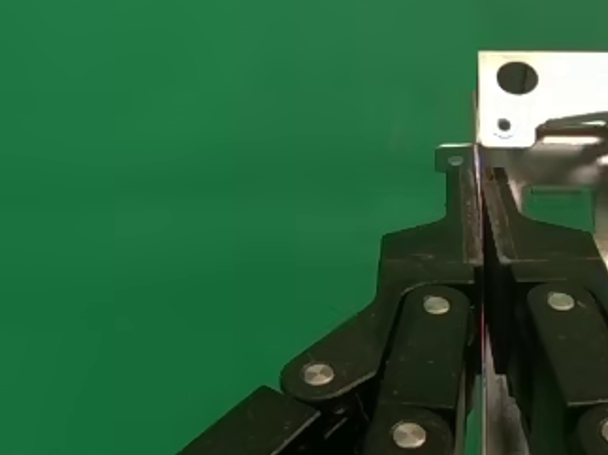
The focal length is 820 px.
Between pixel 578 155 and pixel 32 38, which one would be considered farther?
pixel 32 38

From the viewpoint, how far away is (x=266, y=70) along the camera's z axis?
302 mm

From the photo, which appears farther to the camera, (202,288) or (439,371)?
(202,288)

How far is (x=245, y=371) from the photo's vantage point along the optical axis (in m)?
0.281

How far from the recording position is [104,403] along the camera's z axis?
28.7cm

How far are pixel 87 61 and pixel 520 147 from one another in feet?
0.655

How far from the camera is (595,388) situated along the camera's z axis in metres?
0.091

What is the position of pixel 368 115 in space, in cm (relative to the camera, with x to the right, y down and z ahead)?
(2.3, -4.0, 29.3)

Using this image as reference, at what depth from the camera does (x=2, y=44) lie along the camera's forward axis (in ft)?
1.046

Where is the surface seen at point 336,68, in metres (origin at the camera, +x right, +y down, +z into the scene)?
(0.012, -0.058, 0.298)

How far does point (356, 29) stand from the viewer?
0.984 feet

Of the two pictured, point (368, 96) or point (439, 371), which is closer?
point (439, 371)

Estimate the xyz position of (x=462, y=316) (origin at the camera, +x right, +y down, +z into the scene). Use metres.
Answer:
(0.022, 0.012, 0.111)

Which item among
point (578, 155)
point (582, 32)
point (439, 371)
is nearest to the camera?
point (439, 371)

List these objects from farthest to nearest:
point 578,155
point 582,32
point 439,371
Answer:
point 582,32 → point 578,155 → point 439,371

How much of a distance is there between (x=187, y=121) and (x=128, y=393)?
0.096 metres

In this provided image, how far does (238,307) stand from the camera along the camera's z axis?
0.286 metres

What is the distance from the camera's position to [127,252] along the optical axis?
0.971 feet

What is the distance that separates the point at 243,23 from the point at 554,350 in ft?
0.763

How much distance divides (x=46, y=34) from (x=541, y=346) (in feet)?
0.863

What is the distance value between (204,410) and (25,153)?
0.368 feet

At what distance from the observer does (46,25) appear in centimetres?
31.8

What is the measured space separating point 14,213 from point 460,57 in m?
0.166
